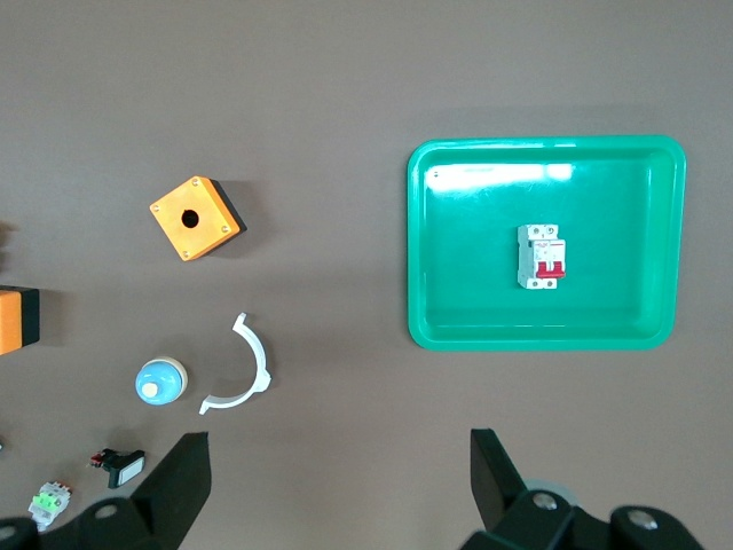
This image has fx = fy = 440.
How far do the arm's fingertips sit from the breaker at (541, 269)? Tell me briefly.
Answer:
Looks like 406 mm.
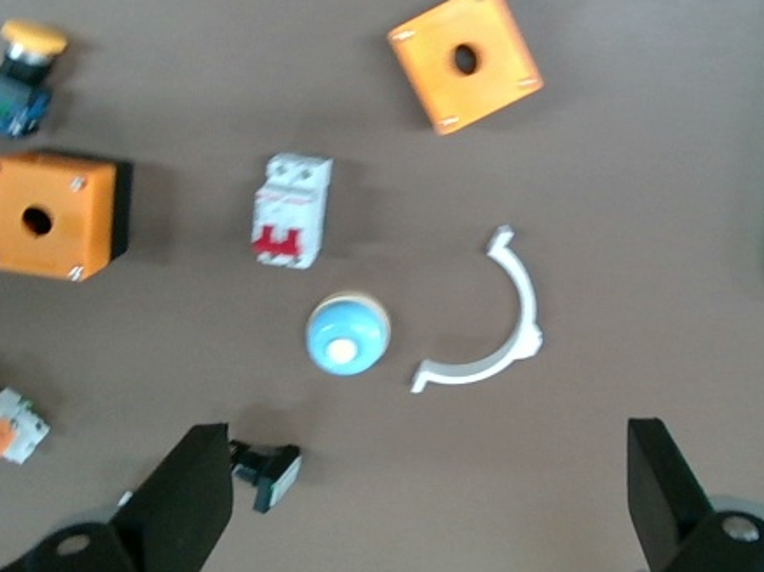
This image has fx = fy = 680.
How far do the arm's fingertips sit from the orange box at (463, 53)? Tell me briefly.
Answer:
Looks like 327 mm.
